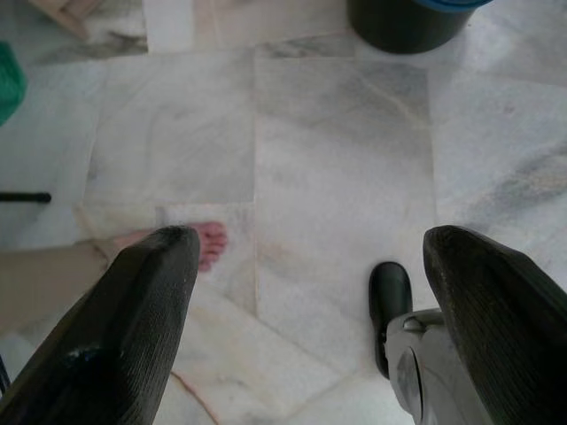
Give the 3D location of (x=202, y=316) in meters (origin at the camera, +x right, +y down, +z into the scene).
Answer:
(-0.153, 0.186, 0.622)

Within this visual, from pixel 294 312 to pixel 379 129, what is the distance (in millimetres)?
347

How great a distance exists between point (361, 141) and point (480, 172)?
0.675 ft

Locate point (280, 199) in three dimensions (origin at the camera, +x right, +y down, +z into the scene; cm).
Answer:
(-1.4, -2.2, 61.8)

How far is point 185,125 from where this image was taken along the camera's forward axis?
0.653 meters

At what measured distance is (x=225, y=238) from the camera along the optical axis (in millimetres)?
625

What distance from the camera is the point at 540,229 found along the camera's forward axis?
0.571 m

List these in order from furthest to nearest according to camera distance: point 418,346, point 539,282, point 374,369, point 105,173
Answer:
point 105,173 → point 374,369 → point 418,346 → point 539,282

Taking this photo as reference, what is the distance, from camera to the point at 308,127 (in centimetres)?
62.1

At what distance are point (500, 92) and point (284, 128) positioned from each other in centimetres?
37.3

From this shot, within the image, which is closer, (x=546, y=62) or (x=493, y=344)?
(x=493, y=344)

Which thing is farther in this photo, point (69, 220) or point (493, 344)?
point (69, 220)

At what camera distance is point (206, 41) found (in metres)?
0.661

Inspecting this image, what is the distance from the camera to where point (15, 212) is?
2.337 feet

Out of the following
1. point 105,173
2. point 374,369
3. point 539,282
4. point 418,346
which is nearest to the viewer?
point 539,282

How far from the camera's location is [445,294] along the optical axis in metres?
0.089

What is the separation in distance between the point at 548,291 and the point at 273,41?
0.671m

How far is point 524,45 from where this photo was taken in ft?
1.949

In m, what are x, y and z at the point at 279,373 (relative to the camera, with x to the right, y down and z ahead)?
(-0.015, 0.275, 0.598)

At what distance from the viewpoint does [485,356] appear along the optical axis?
0.233ft

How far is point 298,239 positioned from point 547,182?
0.423 m

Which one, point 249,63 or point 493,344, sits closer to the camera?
point 493,344

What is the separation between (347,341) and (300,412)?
0.475ft
